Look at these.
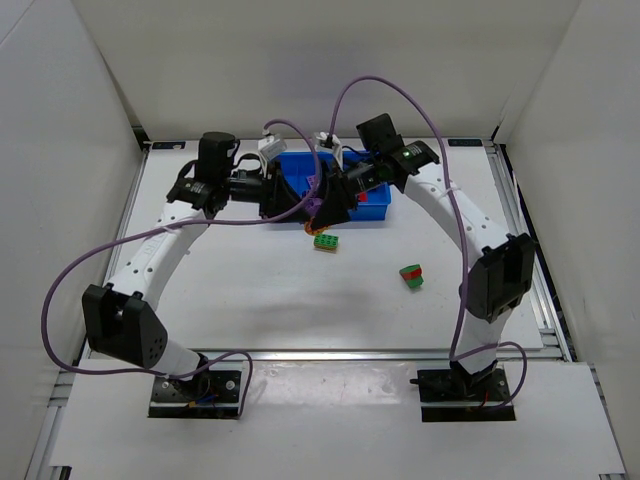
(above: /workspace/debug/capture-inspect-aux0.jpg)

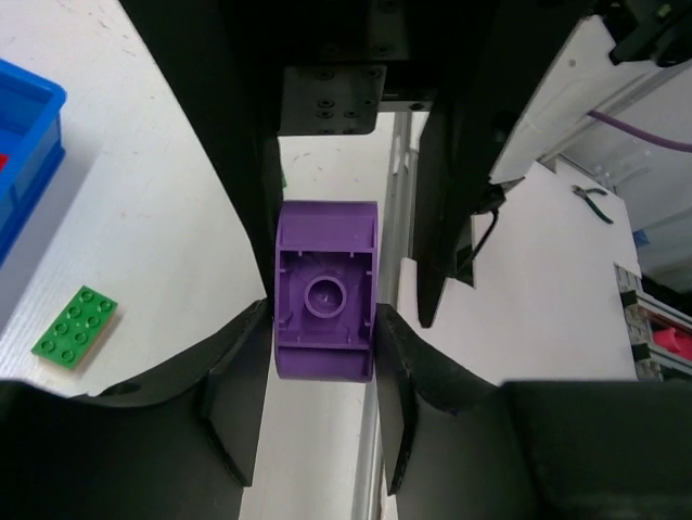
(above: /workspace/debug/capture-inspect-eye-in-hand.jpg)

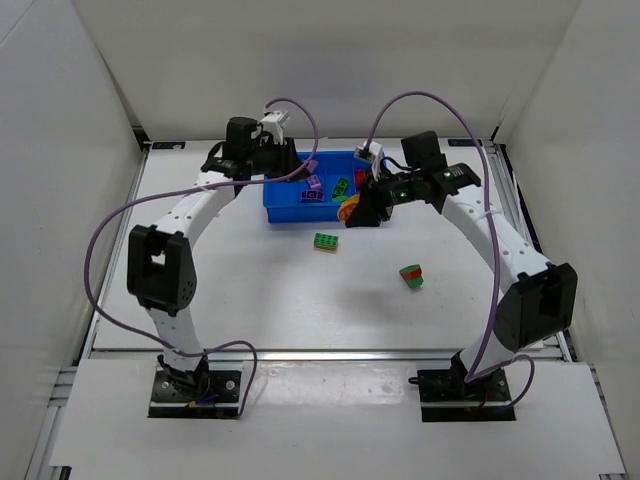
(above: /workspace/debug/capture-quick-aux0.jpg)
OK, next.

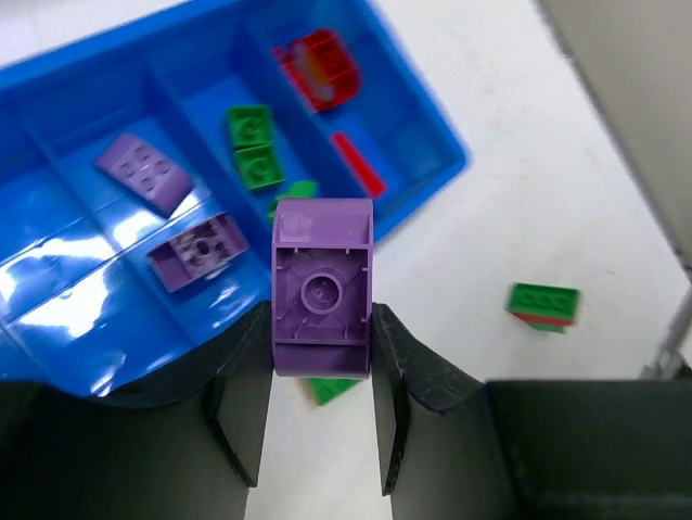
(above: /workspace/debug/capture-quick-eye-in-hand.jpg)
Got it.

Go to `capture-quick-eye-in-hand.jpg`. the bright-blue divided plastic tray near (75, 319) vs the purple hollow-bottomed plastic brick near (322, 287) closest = the purple hollow-bottomed plastic brick
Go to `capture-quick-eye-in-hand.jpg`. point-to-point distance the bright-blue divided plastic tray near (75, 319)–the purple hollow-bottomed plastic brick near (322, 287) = 226 millimetres
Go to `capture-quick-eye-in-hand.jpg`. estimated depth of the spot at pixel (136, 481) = 53 millimetres
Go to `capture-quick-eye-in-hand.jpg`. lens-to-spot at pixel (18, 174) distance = 277 millimetres
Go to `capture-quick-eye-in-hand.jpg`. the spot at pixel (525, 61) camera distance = 549 millimetres
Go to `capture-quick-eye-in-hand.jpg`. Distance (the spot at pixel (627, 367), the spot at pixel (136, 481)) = 629 millimetres
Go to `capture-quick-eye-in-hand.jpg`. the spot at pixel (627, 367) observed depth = 540 millimetres
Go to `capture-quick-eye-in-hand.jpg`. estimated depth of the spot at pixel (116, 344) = 287 millimetres
